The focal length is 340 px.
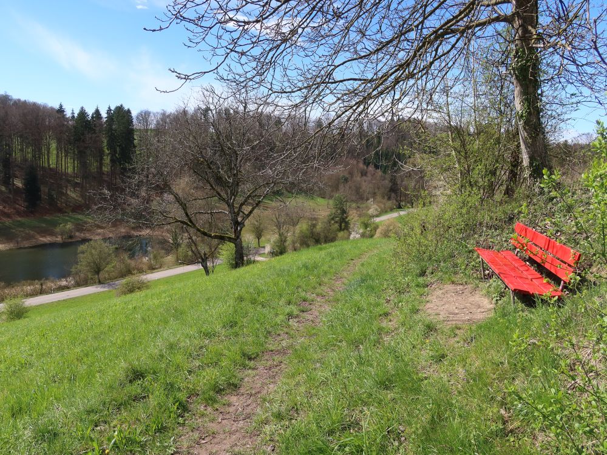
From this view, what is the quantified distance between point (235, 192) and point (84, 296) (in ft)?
57.1

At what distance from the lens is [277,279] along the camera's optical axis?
7305mm

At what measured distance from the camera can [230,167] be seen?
52.7ft

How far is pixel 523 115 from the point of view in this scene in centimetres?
571

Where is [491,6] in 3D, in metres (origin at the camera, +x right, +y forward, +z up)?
(2.54, 4.60, 2.98)

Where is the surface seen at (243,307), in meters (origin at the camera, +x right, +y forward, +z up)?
(-1.02, 5.74, -1.34)

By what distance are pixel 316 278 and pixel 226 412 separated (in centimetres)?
438

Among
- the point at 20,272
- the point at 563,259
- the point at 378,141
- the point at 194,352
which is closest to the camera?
the point at 563,259

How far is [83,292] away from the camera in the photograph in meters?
27.5

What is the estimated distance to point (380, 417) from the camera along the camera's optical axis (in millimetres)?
2666

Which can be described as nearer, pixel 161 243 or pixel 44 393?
pixel 44 393

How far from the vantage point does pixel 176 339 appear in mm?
4586

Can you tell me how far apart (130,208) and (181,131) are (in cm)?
430

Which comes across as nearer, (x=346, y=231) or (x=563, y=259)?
(x=563, y=259)

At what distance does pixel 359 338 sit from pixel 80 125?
60.5 m

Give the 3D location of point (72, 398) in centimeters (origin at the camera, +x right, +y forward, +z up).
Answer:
(-232, 342, -172)

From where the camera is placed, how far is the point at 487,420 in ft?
7.44

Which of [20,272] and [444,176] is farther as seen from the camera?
[20,272]

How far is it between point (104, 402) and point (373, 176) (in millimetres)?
45314

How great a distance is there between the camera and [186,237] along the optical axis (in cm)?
2747

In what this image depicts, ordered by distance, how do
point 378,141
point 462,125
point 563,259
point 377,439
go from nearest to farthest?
point 377,439 → point 563,259 → point 378,141 → point 462,125

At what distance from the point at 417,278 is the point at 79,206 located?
186 feet

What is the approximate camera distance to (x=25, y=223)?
4328 cm
